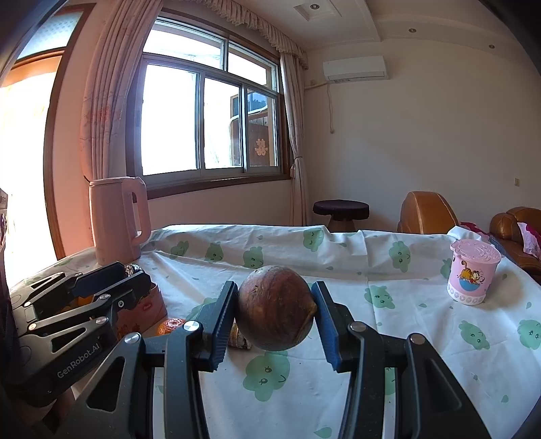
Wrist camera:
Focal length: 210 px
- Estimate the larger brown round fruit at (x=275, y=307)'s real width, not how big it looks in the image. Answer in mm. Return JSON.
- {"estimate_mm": 39}
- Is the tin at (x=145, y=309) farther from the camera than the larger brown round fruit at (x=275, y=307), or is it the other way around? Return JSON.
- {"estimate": "tin"}
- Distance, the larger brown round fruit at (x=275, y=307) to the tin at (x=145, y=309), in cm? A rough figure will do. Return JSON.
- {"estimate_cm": 23}
